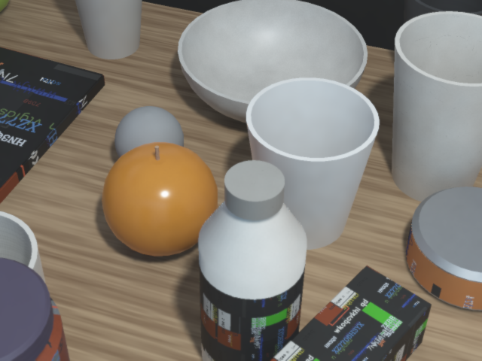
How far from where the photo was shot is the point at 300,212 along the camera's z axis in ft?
1.83

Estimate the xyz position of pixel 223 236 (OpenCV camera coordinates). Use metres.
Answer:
(-0.009, 0.028, 0.441)

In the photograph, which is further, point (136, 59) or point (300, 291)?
point (136, 59)

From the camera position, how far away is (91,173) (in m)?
0.64

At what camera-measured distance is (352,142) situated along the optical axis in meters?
0.58

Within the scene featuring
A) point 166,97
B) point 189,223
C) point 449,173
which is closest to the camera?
point 189,223

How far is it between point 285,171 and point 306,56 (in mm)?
229

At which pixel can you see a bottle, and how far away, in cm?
[251,268], 43.8 cm

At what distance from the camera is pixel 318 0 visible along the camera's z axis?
3.567 feet

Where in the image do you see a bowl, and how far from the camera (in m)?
(266, 50), 0.743 m

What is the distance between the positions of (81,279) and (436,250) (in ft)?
0.75

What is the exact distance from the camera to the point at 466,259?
538 millimetres

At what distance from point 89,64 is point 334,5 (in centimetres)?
43.7

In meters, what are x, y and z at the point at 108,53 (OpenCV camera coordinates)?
(-0.113, -0.109, 0.743)

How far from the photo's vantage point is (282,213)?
442 mm

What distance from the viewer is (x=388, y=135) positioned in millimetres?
678

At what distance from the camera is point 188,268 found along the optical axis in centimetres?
57.6

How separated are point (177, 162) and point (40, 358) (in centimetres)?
18.9

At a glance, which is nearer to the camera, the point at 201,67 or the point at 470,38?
the point at 470,38
